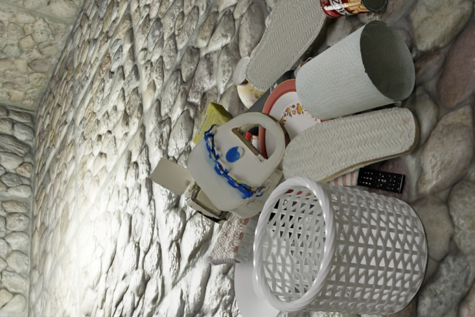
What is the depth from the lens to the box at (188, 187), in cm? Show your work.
Edge pixels: (156, 165), (228, 215)
Actual size across the view ≈ 18.8 cm
Apparent size = √((228 - 156)² + (215 - 165)²) = 88 px
Focal length ≈ 590 px
Depth = focal length × actual size / apparent size = 590 × 18.8 / 88 = 126.0 cm
